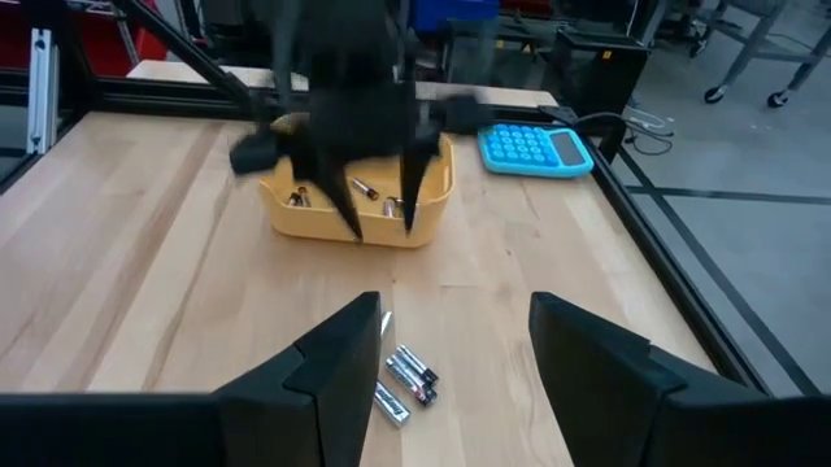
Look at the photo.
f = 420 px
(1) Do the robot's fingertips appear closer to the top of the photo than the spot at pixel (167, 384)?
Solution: yes
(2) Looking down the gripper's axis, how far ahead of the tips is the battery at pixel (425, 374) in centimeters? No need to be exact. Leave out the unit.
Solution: 19
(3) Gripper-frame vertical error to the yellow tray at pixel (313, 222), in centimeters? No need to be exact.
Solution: down: 8
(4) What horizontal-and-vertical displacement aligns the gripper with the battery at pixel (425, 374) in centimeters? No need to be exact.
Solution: left: 0 and down: 17
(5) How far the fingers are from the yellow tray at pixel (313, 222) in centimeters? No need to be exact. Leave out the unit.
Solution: 35
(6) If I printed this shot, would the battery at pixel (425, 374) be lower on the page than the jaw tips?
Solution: yes
